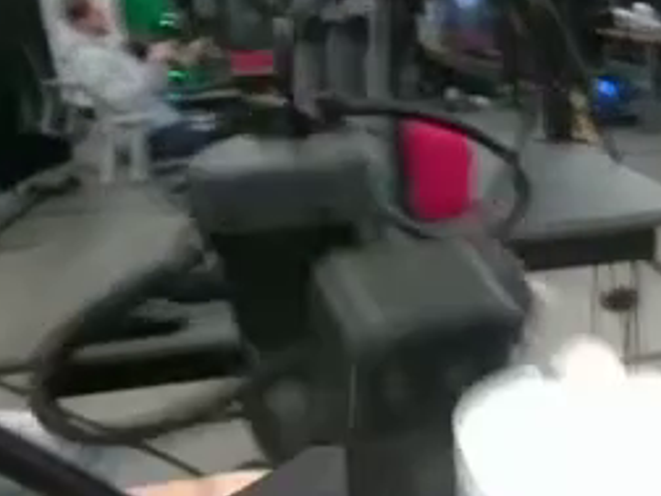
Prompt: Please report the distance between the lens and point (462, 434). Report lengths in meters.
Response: 0.154 m

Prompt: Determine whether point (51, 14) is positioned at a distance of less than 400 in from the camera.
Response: Yep

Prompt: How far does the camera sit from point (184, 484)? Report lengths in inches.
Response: 29.9 in

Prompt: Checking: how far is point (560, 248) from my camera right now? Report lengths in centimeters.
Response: 90.7 cm

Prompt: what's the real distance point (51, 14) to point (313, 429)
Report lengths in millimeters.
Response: 5137 mm

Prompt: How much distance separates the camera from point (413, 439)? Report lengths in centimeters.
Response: 22.5 cm

